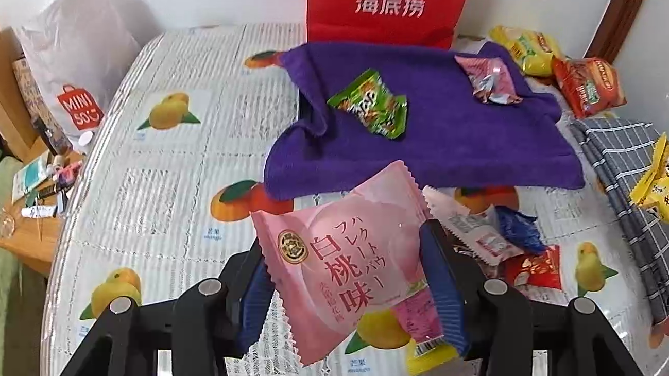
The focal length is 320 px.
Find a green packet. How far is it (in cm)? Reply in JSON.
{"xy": [366, 98], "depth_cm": 33.7}
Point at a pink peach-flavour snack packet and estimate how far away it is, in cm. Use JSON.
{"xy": [346, 258], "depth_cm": 10.2}
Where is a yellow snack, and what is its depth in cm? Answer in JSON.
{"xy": [532, 51], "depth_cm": 46.6}
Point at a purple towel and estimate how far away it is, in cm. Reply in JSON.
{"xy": [458, 139], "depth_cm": 36.8}
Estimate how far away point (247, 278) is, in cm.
8.1
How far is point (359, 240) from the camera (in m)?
0.11
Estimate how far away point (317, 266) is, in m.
0.10
